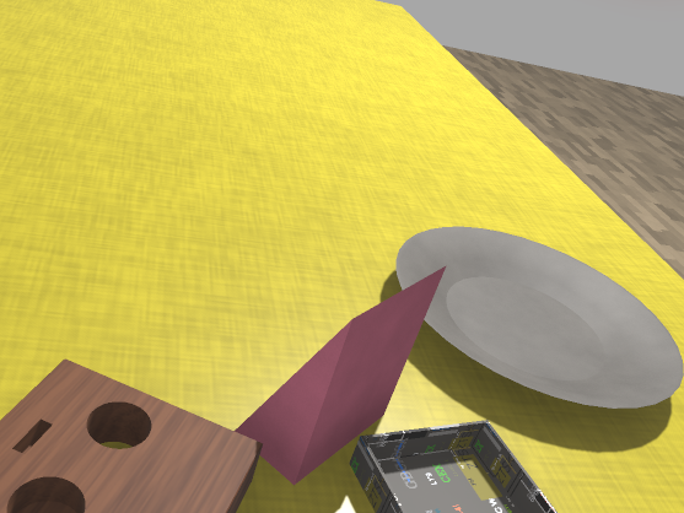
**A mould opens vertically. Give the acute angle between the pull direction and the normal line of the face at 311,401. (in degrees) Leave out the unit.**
90

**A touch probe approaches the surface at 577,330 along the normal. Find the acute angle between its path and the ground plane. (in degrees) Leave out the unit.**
90

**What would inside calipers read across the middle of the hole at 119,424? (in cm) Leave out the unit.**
2.8

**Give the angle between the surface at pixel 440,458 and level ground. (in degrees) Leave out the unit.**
1

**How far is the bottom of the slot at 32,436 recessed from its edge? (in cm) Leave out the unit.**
1.0

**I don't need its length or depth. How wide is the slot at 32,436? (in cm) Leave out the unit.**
0.6

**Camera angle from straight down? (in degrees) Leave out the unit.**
61

